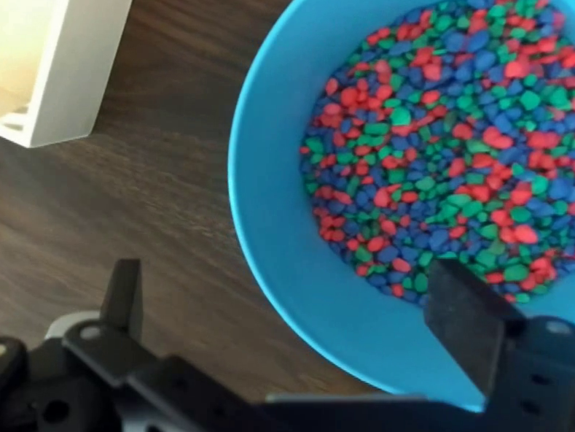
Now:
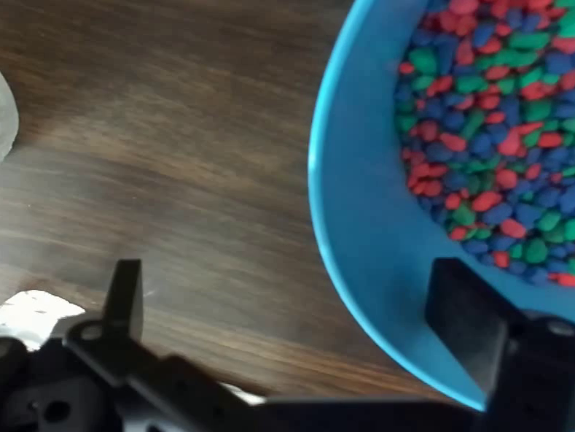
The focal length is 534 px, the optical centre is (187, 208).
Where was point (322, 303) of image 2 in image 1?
hidden
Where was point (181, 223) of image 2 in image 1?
out of view
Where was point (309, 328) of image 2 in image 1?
out of view
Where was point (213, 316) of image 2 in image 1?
out of view
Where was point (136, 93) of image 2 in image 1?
out of view
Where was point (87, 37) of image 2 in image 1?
out of view
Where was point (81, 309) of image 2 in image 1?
out of view
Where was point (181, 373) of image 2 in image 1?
on the gripper
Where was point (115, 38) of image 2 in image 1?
out of view
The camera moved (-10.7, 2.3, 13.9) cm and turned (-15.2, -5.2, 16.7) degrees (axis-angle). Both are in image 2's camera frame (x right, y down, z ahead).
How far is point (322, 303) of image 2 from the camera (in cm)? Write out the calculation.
Match in image 1: hidden, so can't triangulate
Depth ≈ 23.2 cm
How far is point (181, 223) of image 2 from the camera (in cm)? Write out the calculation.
Match in image 1: out of view, so can't triangulate
Depth ≈ 22.4 cm
